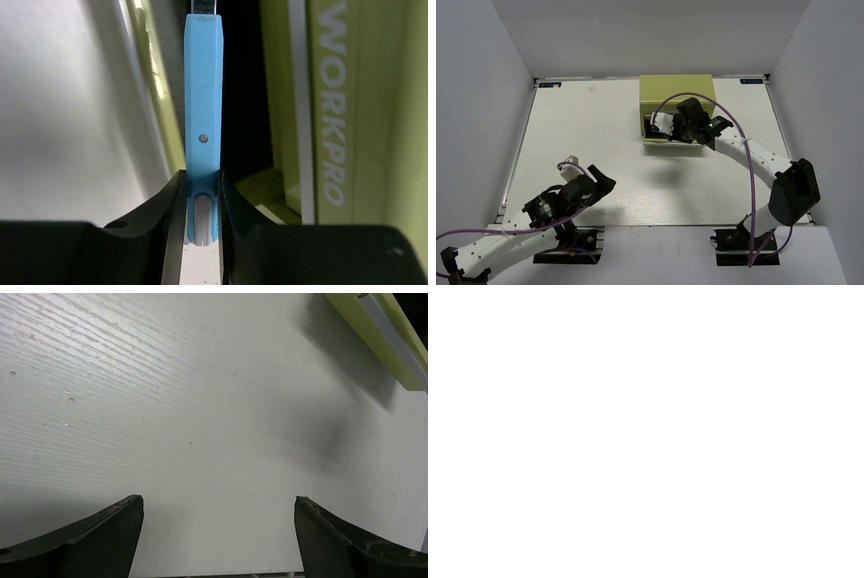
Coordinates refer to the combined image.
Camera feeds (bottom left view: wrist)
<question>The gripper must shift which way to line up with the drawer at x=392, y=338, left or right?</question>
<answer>right</answer>
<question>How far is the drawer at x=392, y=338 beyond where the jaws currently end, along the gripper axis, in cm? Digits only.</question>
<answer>21.6</answer>
